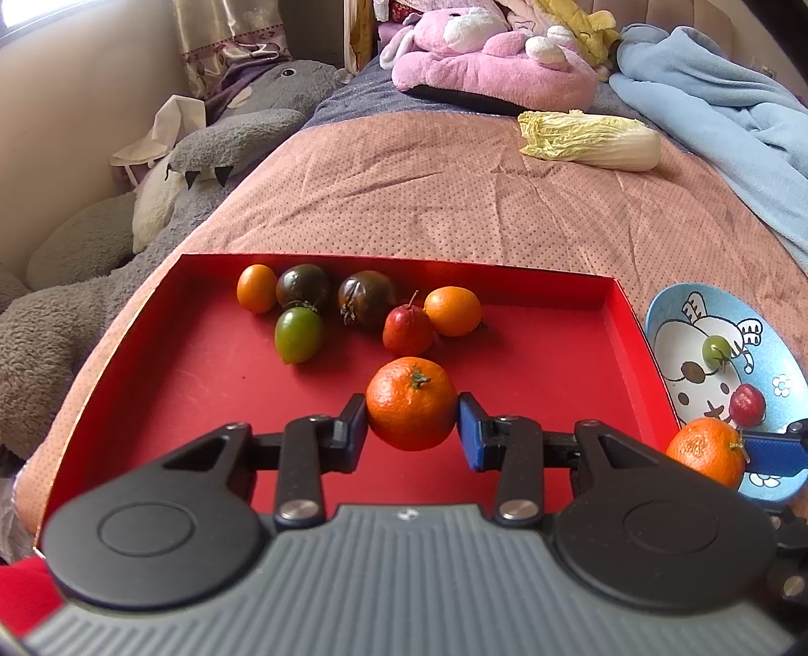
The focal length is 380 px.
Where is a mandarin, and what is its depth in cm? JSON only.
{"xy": [410, 401], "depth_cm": 13.6}
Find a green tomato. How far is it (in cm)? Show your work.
Pixel: (297, 333)
Edges: (299, 306), (299, 364)
Apparent size = 364 - 306 = 58 px
Real size ~ 3.4 cm
Distance = focal length * real size / apparent size = 380 * 3.4 / 58 = 22.3 cm
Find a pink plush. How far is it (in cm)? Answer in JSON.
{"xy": [484, 65], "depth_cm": 49.8}
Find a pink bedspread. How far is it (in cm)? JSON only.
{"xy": [454, 201], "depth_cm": 36.0}
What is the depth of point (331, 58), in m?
1.22
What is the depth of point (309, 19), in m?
1.11
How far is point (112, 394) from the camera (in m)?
0.17
